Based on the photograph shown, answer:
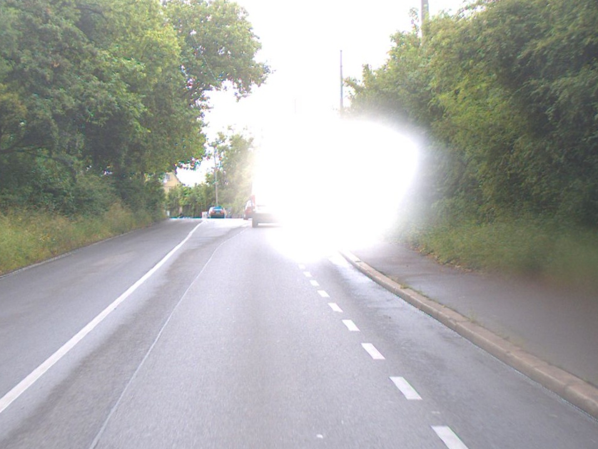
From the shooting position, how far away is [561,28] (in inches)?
485

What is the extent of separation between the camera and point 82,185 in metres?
37.9

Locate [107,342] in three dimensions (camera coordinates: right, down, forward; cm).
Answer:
(-206, 121, 1086)

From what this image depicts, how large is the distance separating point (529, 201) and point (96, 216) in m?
25.8

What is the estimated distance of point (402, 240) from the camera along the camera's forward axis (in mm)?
28528

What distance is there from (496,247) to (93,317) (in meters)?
7.49

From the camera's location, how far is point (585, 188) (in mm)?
14660

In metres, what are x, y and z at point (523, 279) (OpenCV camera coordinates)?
(3.46, 0.81, 15.75)

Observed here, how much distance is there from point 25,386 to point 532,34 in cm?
933

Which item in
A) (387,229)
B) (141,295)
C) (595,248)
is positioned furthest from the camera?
(387,229)

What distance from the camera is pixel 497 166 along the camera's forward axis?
64.1 feet

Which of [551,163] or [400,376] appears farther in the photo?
[551,163]

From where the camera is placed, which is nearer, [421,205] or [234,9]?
[421,205]

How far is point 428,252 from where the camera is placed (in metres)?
24.0

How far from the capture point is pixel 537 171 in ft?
54.7

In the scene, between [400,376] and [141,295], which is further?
[141,295]

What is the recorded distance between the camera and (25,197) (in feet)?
107

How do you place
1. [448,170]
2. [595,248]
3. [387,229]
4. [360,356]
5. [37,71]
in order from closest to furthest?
[360,356] → [595,248] → [448,170] → [37,71] → [387,229]

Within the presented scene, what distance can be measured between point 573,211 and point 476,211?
29.3 ft

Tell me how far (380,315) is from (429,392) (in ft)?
17.0

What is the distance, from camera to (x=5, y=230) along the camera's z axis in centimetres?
2568

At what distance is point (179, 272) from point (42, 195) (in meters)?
17.1

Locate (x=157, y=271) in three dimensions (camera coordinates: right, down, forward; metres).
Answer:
(-2.90, 0.92, 20.73)
